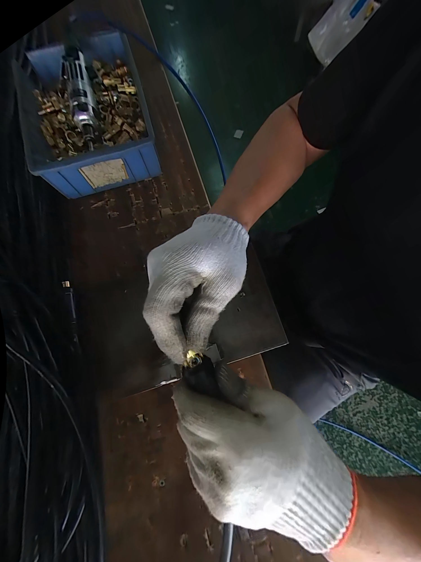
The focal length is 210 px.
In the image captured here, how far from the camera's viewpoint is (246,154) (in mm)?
291

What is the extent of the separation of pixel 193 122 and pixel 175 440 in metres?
1.038

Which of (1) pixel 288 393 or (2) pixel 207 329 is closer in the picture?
(2) pixel 207 329

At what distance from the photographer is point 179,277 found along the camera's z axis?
15.8cm

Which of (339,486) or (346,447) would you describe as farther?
(346,447)

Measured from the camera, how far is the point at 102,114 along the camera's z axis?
367mm

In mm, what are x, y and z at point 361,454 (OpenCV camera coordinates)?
(676, 772, 926)

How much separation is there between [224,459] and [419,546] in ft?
0.496

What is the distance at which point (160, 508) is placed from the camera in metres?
0.279

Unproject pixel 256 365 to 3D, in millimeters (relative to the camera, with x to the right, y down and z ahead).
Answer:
(71, 129, 318)

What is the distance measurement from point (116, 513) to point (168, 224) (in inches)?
16.94

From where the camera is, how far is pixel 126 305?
0.328 m

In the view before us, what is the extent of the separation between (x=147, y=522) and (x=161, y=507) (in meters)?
0.026

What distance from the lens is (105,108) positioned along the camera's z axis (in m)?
0.371

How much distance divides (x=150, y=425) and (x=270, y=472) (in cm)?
22.6

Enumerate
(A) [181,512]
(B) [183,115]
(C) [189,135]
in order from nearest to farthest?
(A) [181,512] → (B) [183,115] → (C) [189,135]

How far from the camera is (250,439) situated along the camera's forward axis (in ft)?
0.481

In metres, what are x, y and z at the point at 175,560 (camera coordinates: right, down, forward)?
(-0.045, 0.357, 0.265)

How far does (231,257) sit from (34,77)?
538 millimetres

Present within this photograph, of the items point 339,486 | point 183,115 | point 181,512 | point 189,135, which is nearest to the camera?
point 339,486

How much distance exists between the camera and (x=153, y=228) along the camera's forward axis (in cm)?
38.6

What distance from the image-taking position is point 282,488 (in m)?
0.140

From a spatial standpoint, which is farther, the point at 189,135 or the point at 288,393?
the point at 189,135
